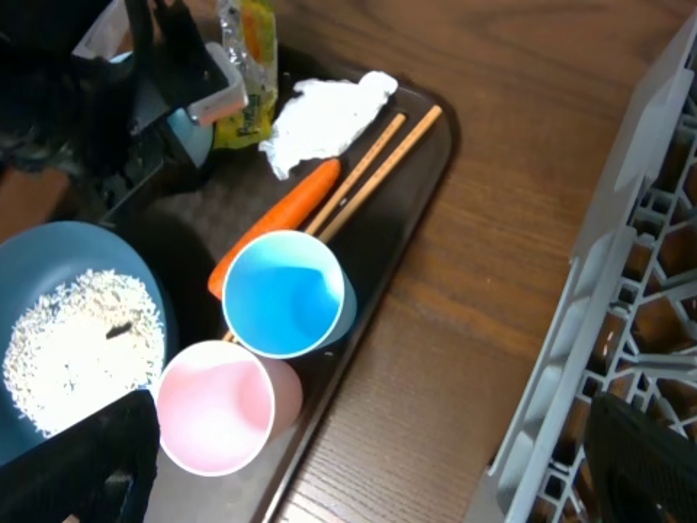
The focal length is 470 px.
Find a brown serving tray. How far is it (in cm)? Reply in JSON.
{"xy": [186, 230], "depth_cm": 39.6}
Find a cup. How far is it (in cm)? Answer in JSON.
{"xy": [228, 392], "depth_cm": 29.5}
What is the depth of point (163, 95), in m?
0.291
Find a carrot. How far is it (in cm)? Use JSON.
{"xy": [296, 205], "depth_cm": 36.0}
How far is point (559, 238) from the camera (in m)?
0.343
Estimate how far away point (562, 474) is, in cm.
29.5
